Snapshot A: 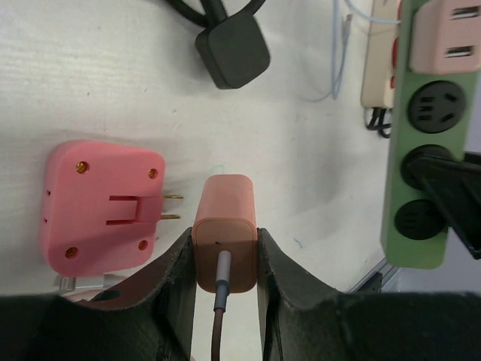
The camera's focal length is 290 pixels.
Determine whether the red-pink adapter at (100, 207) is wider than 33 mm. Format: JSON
{"value": true}
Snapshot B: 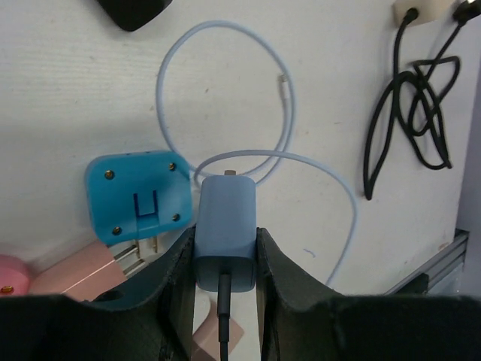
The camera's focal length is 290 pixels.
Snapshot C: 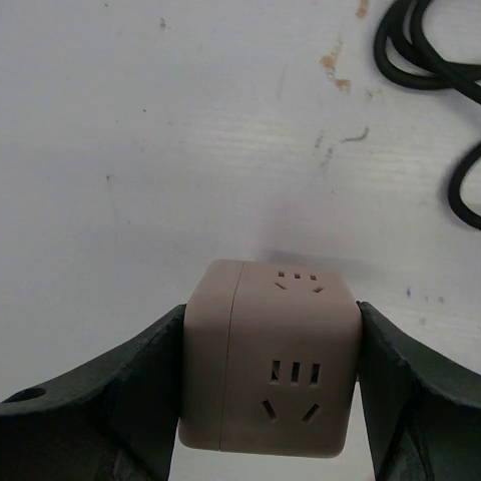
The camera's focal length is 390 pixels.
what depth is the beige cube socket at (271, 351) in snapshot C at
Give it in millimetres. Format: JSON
{"value_mm": 117}
